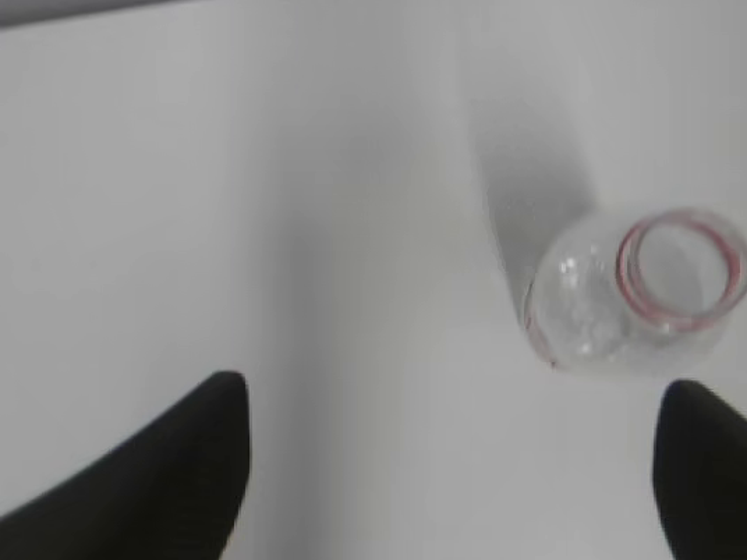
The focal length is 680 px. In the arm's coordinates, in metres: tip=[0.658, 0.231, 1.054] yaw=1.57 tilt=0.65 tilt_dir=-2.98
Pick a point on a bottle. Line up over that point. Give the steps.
Bottle: at (630, 293)
Spot straight below the gripper: (507, 417)
Gap right in the picture ≈ 0.069 m
Gap up in the picture ≈ 0.068 m
Picture right, in the arm's axes = (cos(yaw), sin(yaw)) = (cos(1.57), sin(1.57)) = (0.001, 1.000)
Picture up, in the arm's axes = (-sin(yaw), cos(yaw)) = (-1.000, 0.001)
Move = gap right × picture right + gap up × picture up = 0.069 × (0.001, 1.000) + 0.068 × (-1.000, 0.001) = (-0.068, 0.069) m
New position = tip + move = (0.658, 0.231) + (-0.068, 0.069) = (0.590, 0.300) m
Distance to move = √((-0.068)² + 0.069²) = 0.097 m
Lined up to begin with (within 0.02 m)? 0.097 ≥ 0.02, so no
